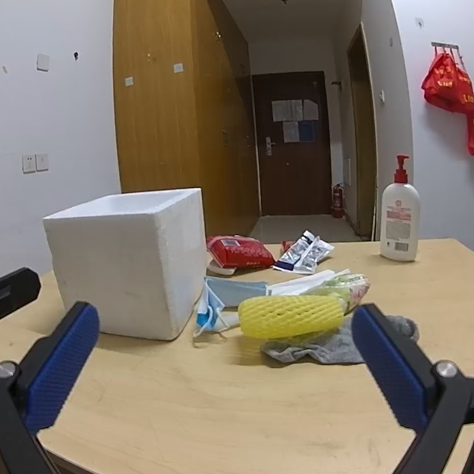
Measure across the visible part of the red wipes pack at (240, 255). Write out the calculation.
Actual size ≈ 6.0 cm
Endpoints: (240, 236), (240, 268)
Apparent size = 268 − 236 = 32 px
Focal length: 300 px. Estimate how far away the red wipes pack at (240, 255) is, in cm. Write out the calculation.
Depth = focal length × actual size ÷ apparent size = 300 × 6.0 ÷ 32 = 56.2 cm
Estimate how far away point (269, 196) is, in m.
4.347
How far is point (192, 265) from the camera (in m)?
0.421
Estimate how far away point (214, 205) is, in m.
2.173
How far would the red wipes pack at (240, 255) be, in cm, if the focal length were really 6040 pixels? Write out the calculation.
Depth = focal length × actual size ÷ apparent size = 6040 × 6.0 ÷ 32 = 1132.5 cm
